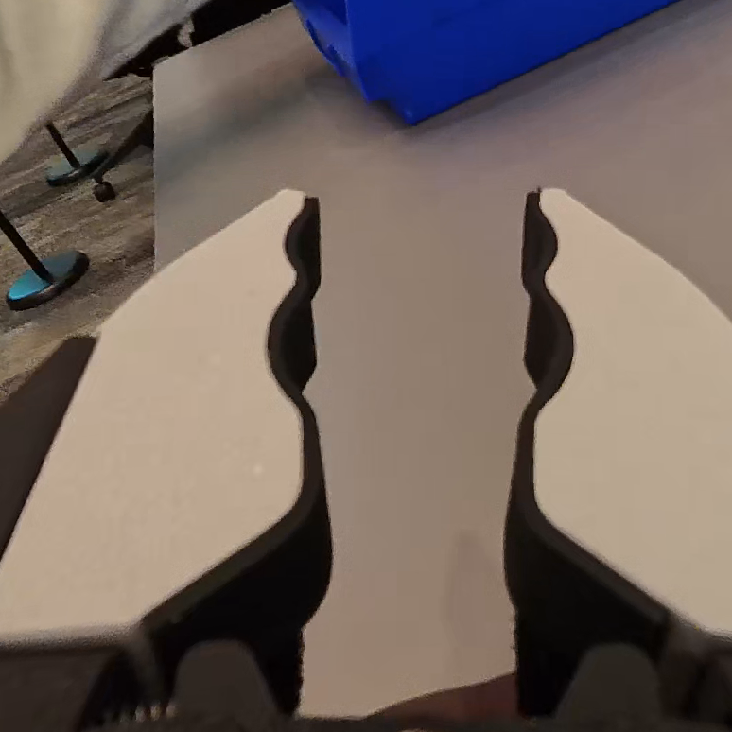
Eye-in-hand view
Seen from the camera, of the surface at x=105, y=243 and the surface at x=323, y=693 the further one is the surface at x=105, y=243.
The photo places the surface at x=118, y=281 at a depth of 213 cm.
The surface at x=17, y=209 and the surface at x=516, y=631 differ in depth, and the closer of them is the surface at x=516, y=631.
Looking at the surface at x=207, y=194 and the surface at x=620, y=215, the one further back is the surface at x=207, y=194.
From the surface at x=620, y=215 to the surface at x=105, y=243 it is 227 cm.
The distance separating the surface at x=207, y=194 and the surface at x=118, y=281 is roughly 176 cm.
